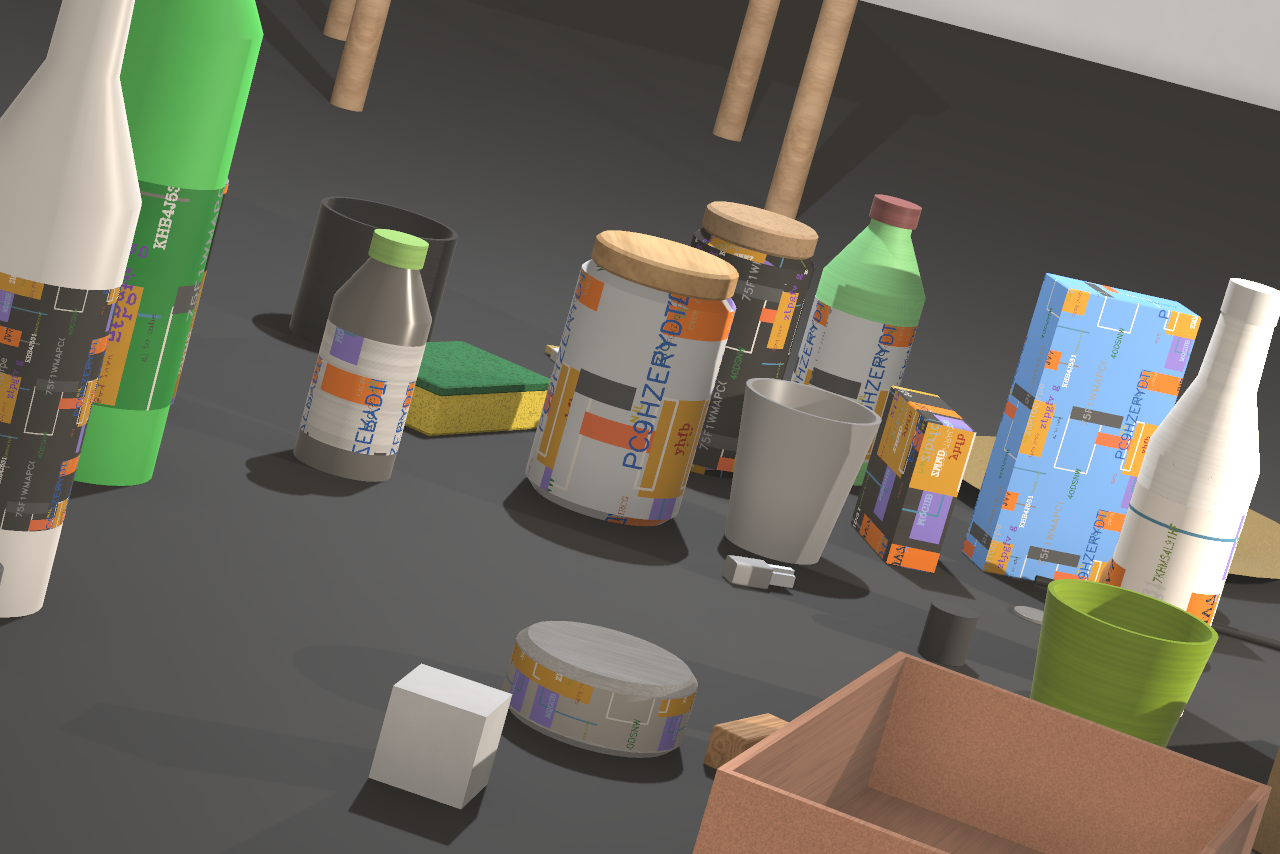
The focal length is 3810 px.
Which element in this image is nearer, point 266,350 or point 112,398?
point 112,398

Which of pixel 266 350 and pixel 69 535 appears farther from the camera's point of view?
pixel 266 350

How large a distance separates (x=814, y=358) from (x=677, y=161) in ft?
3.547

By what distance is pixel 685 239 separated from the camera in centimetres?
301.5

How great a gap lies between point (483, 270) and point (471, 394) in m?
0.496

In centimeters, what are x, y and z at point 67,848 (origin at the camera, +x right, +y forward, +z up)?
(-21.2, 141.1, -15.6)

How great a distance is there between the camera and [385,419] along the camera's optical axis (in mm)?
2028

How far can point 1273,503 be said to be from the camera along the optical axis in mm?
2636

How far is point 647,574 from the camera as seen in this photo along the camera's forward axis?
2007 millimetres

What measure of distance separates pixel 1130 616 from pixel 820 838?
1.381 ft

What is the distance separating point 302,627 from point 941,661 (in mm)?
396

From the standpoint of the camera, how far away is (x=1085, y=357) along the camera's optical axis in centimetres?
219.2

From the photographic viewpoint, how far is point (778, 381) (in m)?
2.146

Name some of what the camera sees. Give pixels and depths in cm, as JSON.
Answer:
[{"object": "cap", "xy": [947, 633], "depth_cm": 198.9}, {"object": "box", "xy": [1077, 429], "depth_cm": 220.4}]

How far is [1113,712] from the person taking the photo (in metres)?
1.794

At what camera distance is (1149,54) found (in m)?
5.244

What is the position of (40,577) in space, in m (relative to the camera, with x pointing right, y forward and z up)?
(-0.262, 1.661, -0.066)

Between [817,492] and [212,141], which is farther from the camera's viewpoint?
[817,492]
